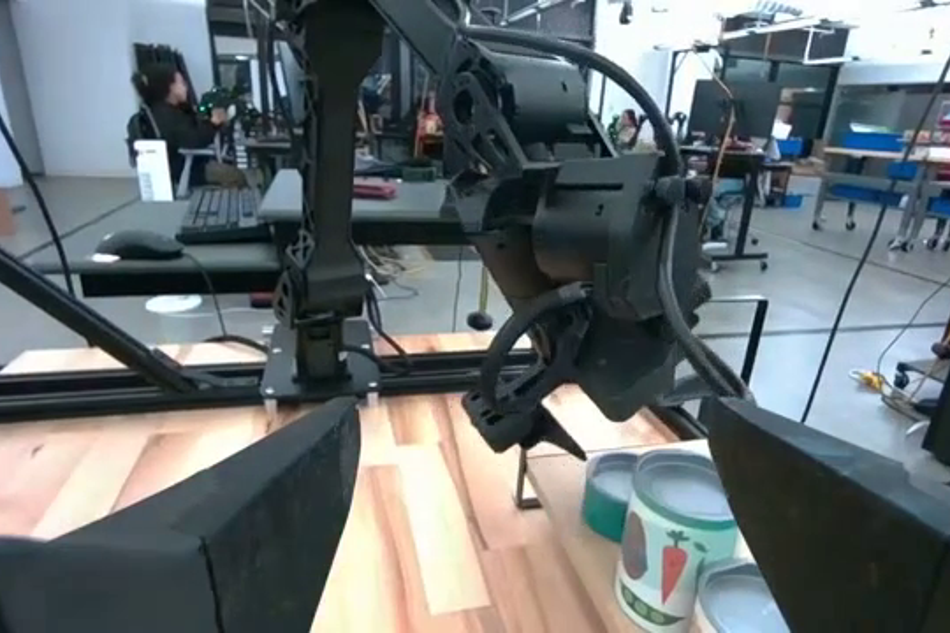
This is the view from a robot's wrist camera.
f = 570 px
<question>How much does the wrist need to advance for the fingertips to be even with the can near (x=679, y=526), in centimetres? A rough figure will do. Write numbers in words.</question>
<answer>Fourteen centimetres.</answer>
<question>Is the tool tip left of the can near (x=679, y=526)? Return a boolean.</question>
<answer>True</answer>
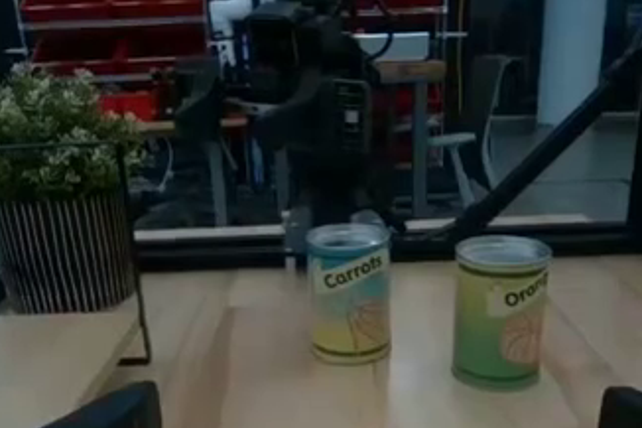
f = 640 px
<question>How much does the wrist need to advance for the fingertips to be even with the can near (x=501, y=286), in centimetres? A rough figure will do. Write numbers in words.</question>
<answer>Thirty-two centimetres.</answer>
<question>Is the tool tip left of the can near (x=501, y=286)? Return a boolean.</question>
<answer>True</answer>
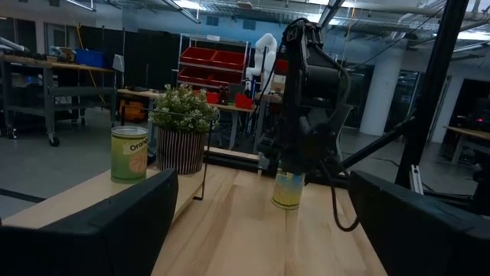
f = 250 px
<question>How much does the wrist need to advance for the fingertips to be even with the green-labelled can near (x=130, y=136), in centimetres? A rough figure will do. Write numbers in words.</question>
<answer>Thirty-three centimetres.</answer>
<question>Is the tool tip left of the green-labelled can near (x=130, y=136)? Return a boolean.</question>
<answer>False</answer>
